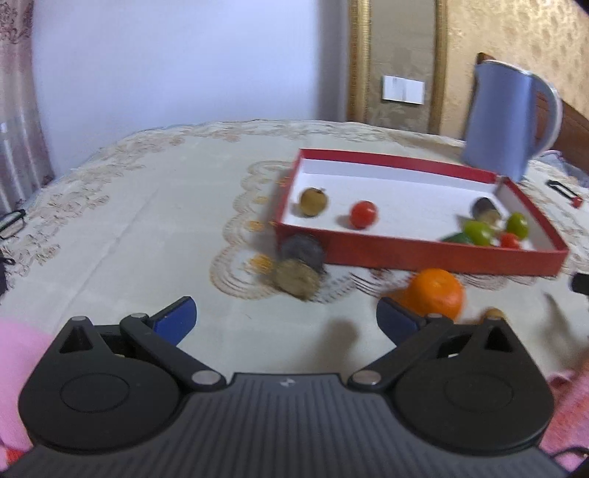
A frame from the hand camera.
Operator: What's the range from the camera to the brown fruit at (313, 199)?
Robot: 25.7 cm or so.
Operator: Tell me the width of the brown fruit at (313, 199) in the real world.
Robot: Best guess: 2.7 cm.
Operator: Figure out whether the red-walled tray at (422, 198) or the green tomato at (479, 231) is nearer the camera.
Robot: The green tomato, it seems.
